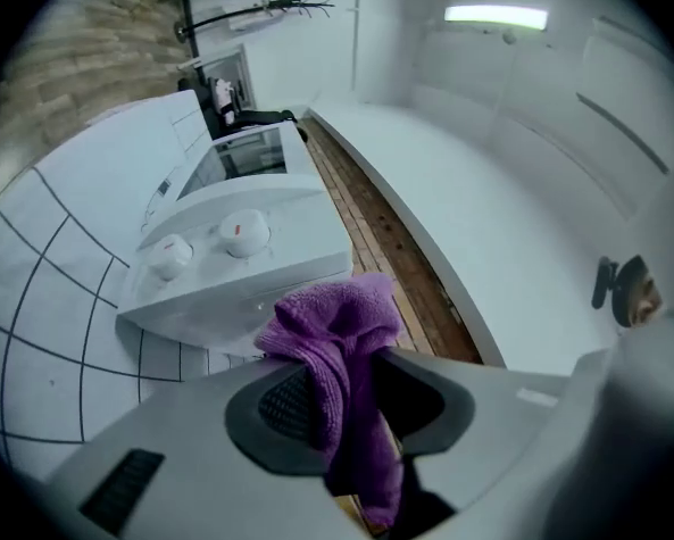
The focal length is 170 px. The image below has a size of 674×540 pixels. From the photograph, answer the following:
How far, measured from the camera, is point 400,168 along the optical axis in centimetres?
87.2

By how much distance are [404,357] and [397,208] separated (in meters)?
0.82

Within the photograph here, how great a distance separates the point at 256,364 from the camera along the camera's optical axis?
80mm

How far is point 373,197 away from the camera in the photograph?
939 millimetres

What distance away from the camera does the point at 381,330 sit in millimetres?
101

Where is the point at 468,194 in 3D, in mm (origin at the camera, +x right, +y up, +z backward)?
(740, 417, -769)

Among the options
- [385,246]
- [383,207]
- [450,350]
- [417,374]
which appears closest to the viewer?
[417,374]

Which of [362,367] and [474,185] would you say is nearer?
[362,367]

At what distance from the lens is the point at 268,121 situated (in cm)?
134.7

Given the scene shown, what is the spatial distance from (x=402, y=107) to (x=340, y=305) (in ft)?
11.66

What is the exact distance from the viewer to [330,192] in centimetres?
95.7

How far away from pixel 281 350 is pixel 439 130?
2440mm

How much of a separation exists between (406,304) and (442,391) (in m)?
0.61

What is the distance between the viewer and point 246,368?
0.07 meters

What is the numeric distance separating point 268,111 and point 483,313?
2.64 metres

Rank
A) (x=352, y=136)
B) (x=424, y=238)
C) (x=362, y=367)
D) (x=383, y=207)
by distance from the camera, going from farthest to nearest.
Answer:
(x=352, y=136) > (x=383, y=207) > (x=424, y=238) > (x=362, y=367)

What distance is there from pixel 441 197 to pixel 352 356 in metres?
0.92

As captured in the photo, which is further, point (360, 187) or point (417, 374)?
point (360, 187)

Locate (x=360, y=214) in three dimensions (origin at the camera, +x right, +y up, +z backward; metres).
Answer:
(0.124, 0.290, -0.861)

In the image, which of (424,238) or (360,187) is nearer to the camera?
(424,238)

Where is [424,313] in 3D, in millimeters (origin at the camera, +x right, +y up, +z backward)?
(326, -164, -593)

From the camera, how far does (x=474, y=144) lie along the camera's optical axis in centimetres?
129.6

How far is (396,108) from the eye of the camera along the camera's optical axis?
76.65 inches
